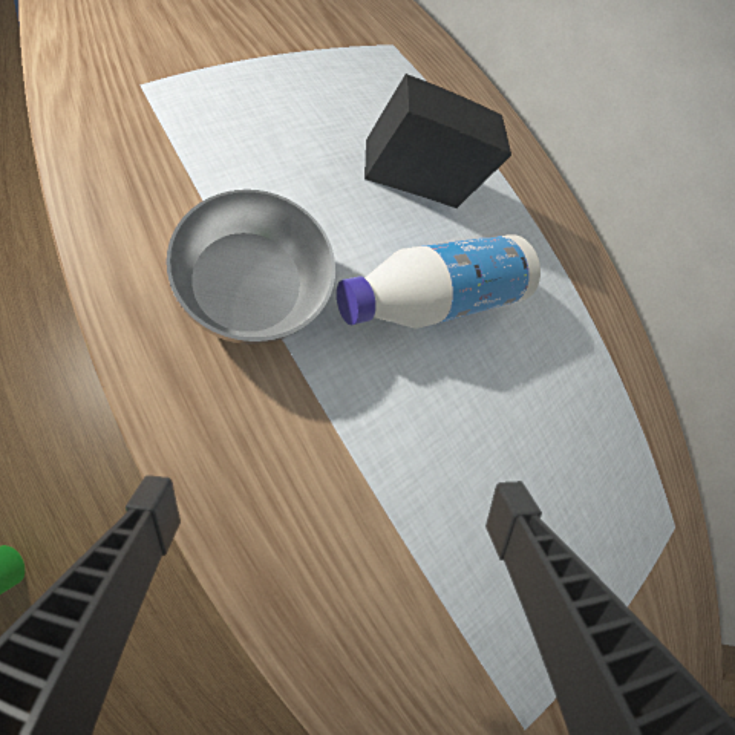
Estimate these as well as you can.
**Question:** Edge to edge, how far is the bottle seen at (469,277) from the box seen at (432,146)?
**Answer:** 4.7 centimeters

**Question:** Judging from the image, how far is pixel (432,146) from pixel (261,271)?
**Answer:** 16.2 centimeters

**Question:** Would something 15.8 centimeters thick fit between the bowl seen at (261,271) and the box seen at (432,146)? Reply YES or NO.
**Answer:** NO

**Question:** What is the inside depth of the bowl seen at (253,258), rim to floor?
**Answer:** 3.1 centimeters

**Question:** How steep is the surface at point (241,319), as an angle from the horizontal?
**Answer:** 0°

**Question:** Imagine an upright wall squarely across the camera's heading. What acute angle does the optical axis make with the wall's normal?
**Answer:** 64°

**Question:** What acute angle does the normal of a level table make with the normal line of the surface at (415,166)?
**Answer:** 90°

